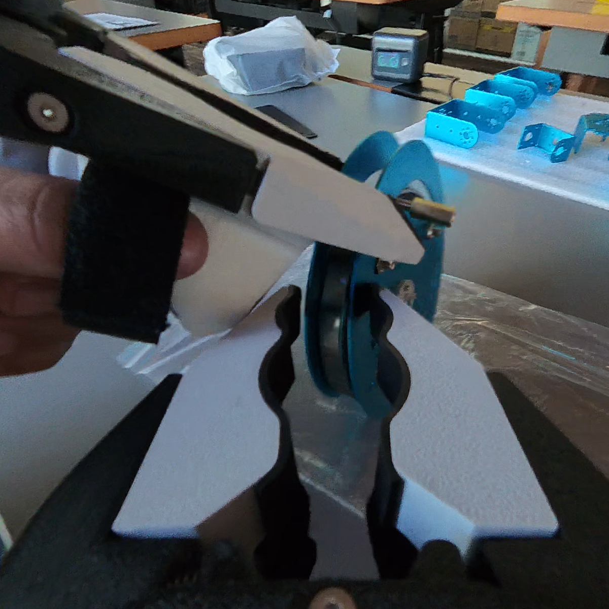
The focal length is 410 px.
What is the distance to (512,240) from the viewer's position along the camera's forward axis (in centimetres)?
30.6

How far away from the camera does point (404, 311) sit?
0.115m

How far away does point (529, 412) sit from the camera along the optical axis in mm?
78

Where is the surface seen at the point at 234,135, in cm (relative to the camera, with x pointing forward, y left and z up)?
(9.2, 1.4, 3.5)

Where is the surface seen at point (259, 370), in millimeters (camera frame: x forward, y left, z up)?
(95, 10, -16)

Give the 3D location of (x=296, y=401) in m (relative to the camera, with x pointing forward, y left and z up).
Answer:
(0.212, 0.003, -0.052)

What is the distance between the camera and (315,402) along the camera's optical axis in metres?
0.210

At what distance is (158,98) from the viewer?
0.088 m

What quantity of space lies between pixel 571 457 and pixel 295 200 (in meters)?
0.079

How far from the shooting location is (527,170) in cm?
38.4

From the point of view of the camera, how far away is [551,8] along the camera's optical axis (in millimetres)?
1048

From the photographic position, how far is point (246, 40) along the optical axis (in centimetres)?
60.8

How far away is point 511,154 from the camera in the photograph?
0.412 m

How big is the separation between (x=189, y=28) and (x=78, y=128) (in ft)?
3.870

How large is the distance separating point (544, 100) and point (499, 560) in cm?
63.6
